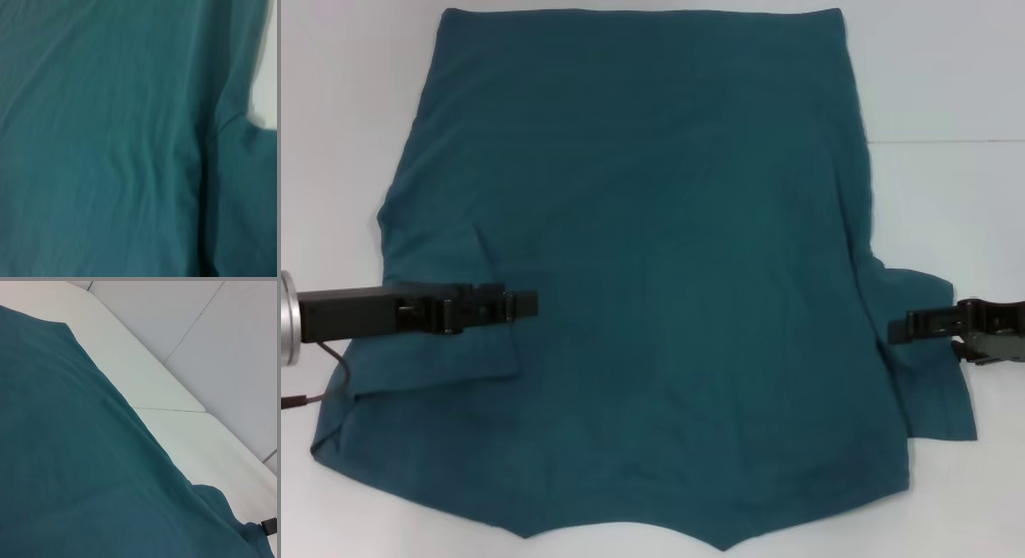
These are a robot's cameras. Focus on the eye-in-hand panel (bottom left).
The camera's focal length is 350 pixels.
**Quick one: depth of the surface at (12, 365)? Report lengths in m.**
Approximately 0.502 metres.

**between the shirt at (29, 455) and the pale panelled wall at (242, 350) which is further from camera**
Farther: the pale panelled wall

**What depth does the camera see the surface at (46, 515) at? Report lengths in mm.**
327 millimetres or so.

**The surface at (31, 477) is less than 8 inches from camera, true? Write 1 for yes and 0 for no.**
0

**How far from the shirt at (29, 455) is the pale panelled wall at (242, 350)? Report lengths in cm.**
Straight line: 65.5 centimetres.

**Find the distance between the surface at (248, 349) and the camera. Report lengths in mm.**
868 millimetres.

